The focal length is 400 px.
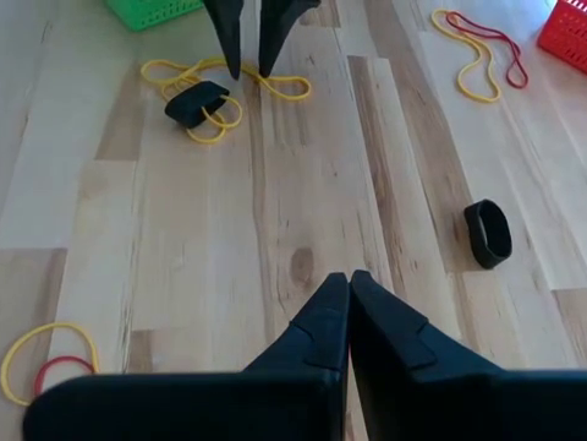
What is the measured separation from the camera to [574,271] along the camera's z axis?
0.31 m

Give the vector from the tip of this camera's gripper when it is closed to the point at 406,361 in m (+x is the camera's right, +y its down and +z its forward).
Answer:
(0.001, 0.003, -0.049)

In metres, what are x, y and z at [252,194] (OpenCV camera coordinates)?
(-0.031, -0.020, 0.303)

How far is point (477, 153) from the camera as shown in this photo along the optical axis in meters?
0.36

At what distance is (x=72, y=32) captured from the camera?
351mm

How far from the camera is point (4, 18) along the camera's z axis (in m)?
0.35

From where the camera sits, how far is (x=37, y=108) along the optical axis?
31.0 cm

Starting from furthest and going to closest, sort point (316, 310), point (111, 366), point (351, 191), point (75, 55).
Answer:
point (75, 55) → point (351, 191) → point (111, 366) → point (316, 310)

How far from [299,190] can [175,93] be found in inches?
5.30

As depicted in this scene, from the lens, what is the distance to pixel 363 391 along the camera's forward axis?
0.273ft

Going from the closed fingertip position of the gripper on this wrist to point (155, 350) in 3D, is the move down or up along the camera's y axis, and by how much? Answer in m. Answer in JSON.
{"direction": "down", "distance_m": 0.060}

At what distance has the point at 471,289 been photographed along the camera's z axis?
0.956ft

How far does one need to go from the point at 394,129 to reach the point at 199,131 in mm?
170

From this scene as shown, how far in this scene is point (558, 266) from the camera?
312mm

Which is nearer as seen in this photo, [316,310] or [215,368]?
[316,310]

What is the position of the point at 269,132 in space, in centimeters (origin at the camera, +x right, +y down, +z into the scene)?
(-1.9, -7.3, 33.2)

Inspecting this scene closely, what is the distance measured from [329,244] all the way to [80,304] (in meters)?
0.17

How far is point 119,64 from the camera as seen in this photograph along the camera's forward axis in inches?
13.48

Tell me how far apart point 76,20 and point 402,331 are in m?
0.41

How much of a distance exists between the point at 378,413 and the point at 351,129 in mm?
300

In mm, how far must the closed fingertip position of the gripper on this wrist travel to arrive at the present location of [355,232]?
195

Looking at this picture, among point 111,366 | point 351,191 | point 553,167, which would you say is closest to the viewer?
point 111,366

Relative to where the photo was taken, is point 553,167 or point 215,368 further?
point 553,167

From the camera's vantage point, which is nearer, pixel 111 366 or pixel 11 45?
pixel 111 366

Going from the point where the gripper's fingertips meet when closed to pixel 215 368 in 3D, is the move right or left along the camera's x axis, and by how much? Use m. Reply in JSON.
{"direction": "left", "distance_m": 0.063}

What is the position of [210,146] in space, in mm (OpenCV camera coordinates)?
(-65, -59, 317)

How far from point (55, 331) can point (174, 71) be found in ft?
0.74
